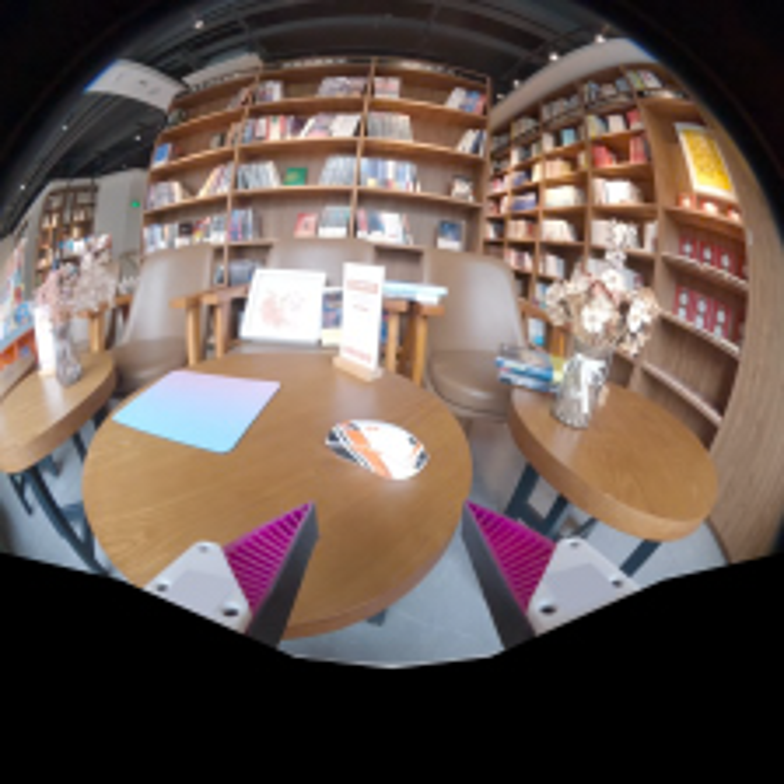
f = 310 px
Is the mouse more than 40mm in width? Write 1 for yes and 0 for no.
1
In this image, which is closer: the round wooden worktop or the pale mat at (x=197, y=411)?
The round wooden worktop is nearer the lens.
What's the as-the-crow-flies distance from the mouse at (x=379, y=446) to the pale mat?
My estimate is 289mm.
